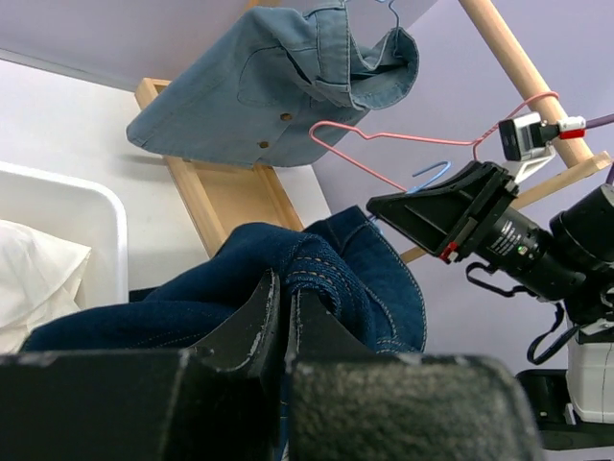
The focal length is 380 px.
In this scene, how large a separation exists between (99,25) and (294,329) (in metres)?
0.78

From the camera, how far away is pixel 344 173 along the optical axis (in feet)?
3.60

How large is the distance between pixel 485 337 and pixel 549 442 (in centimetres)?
36.3

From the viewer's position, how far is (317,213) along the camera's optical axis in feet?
3.35

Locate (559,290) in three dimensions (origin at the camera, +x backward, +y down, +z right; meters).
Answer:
(-0.350, 0.052, 0.239)

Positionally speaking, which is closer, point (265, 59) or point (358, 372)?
point (358, 372)

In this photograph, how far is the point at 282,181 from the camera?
0.98 metres

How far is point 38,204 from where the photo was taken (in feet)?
1.42

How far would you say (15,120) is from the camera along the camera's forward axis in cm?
58.8

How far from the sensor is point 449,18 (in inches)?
34.71

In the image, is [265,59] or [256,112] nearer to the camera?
[265,59]

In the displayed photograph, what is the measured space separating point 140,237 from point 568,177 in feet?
2.06

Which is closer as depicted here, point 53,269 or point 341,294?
point 341,294

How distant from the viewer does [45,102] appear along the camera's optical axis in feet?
2.09

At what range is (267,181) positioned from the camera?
897 millimetres

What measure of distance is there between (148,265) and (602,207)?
23.79 inches

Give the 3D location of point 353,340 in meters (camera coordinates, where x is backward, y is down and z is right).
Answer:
(-0.081, 0.023, 0.010)

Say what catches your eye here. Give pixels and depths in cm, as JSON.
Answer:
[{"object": "light-blue denim shirt", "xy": [260, 86], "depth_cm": 59.5}]
